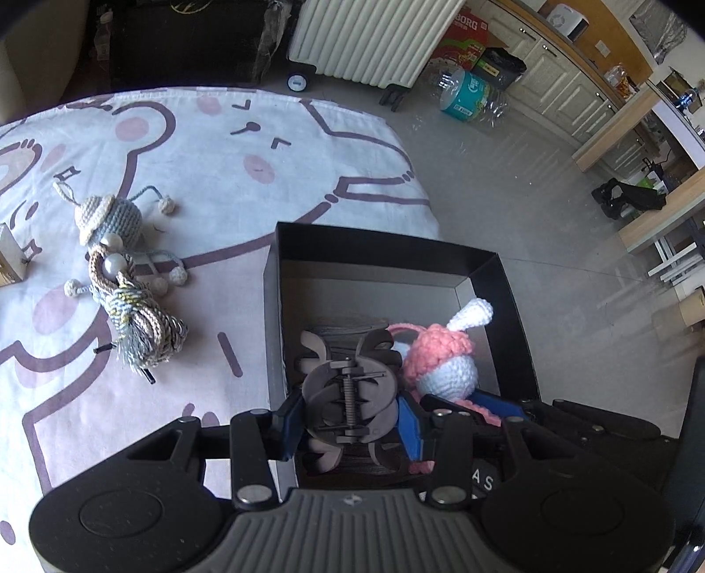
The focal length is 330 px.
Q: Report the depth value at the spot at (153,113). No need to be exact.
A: It's about 28 cm away.
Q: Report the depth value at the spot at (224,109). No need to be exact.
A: It's about 32 cm away.
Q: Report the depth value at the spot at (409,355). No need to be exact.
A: It's about 22 cm away.
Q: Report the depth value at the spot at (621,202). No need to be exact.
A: It's about 113 cm away.
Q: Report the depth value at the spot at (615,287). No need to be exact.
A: It's about 93 cm away.
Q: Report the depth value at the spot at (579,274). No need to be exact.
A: It's about 82 cm away.
